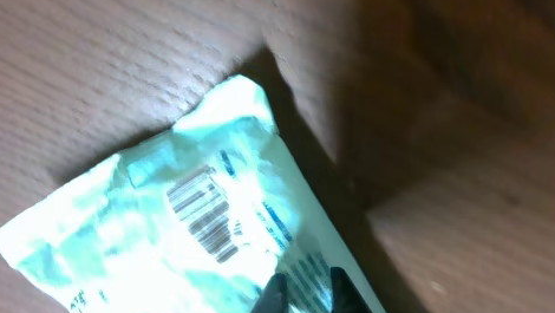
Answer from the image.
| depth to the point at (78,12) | 9.4 centimeters |
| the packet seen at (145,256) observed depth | 9.5 centimeters |
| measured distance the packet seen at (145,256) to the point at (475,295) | 9.7 centimeters |
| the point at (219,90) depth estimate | 9.5 centimeters |
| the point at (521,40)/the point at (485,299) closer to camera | the point at (521,40) |
